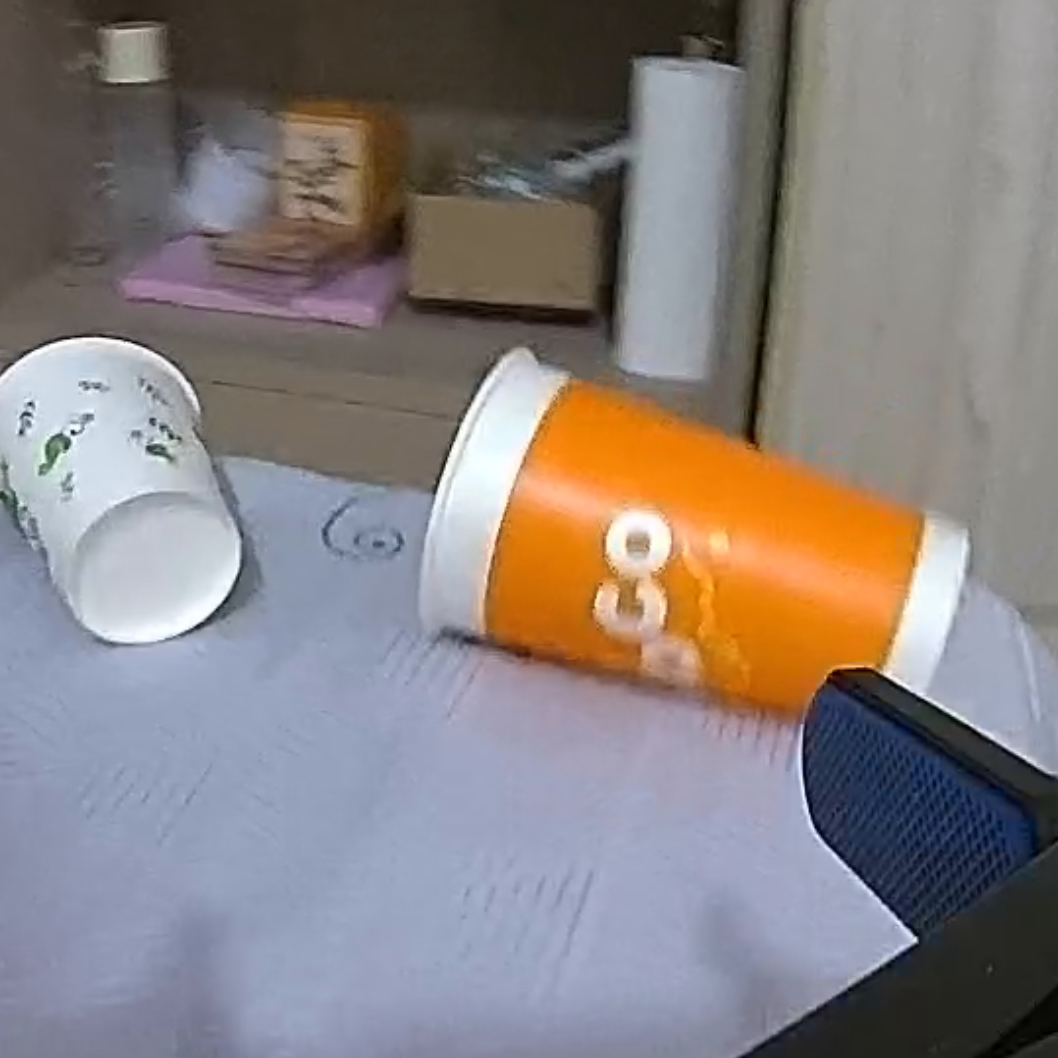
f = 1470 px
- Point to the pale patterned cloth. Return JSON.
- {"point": [269, 766]}
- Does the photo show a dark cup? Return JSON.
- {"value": false}
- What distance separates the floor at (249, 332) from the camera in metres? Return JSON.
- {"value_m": null}
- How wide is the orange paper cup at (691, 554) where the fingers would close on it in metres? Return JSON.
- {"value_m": 0.07}
